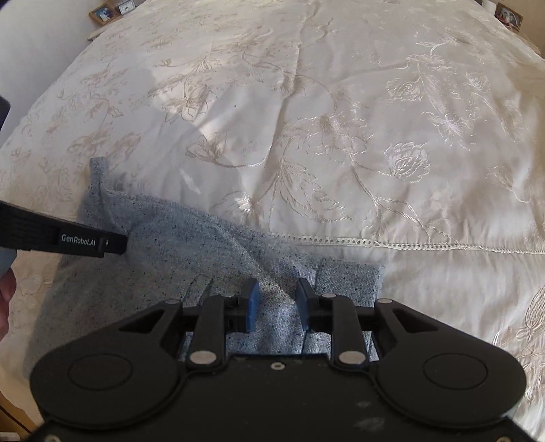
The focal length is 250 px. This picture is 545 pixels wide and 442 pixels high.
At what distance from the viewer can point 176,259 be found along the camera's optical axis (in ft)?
0.535

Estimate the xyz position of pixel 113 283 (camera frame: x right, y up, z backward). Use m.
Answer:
(-0.132, -0.049, -0.164)

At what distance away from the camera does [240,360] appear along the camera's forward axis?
5.6 cm

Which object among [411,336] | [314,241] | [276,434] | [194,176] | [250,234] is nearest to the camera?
[276,434]

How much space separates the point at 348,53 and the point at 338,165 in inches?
9.02

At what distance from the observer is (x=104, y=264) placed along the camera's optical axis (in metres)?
0.174

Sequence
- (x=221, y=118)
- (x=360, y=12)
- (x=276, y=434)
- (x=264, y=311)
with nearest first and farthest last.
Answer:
(x=276, y=434) < (x=264, y=311) < (x=221, y=118) < (x=360, y=12)

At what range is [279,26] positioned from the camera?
14.81 inches

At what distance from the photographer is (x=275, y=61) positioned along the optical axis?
12.10 inches

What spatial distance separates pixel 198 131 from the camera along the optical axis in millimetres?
257

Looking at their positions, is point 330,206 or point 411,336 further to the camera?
point 330,206

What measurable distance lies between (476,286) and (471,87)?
0.325 m

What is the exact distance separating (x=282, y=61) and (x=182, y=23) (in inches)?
16.62

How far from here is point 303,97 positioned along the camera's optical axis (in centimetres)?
26.6

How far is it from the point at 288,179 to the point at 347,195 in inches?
2.10

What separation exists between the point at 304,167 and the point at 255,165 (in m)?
0.044

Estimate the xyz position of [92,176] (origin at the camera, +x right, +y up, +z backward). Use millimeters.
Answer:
(-171, 41, -181)

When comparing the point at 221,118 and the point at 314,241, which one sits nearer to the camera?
the point at 314,241

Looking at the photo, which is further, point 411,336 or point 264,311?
point 264,311

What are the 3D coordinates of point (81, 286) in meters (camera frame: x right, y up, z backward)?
(-0.182, -0.060, -0.172)

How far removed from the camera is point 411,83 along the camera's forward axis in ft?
0.905

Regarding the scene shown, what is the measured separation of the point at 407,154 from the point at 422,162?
0.68 inches

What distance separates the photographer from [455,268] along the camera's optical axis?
0.567ft
